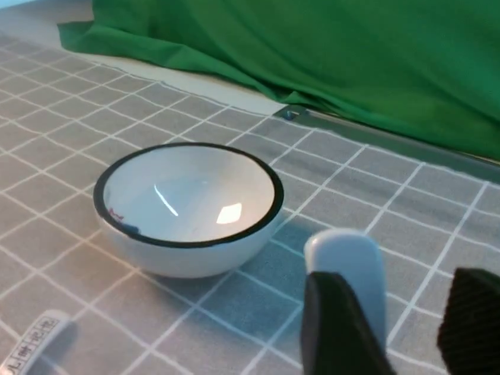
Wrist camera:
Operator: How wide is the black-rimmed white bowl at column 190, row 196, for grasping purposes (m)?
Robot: 0.103 m
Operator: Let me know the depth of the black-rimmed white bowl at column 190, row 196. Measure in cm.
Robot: 35.8 cm
